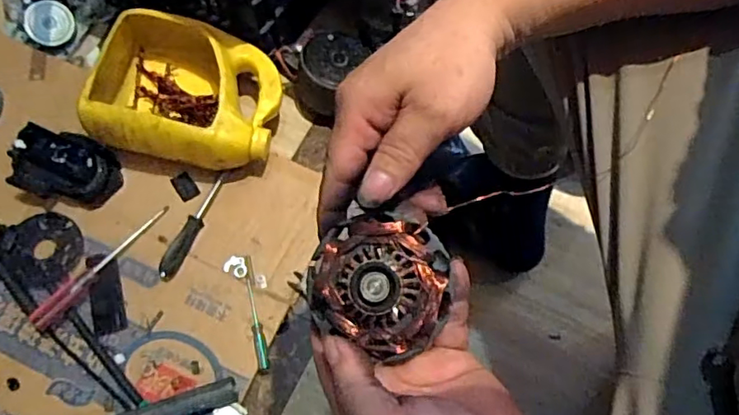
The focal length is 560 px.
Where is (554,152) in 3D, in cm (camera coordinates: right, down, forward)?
(18.1, -5.4, 55.1)

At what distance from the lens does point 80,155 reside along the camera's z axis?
69.3 centimetres

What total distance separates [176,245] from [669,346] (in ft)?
1.80

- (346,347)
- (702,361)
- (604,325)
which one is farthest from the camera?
(604,325)

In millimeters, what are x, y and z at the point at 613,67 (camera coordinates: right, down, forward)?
(157, -91, 364)

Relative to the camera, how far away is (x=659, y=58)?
0.36 meters

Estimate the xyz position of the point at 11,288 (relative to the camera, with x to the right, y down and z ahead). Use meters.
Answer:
(-0.439, 0.100, 0.694)

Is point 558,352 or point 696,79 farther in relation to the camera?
point 558,352

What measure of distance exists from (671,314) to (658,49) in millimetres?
164

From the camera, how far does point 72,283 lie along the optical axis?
2.228ft

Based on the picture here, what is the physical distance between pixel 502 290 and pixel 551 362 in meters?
0.10

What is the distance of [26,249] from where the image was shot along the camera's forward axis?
701 mm

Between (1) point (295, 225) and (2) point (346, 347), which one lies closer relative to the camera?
(2) point (346, 347)

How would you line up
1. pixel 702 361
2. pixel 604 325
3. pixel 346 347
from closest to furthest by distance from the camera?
pixel 346 347, pixel 702 361, pixel 604 325

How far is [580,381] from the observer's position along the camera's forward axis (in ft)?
2.22

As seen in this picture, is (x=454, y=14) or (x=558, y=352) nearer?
(x=454, y=14)

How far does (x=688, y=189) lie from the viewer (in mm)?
344

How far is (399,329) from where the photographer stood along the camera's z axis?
0.29 metres

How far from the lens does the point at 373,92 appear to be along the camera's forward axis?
279 millimetres

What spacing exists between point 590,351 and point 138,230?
58.2cm

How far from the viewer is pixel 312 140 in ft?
2.60

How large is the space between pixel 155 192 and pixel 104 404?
0.27 meters

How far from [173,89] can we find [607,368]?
66.4cm
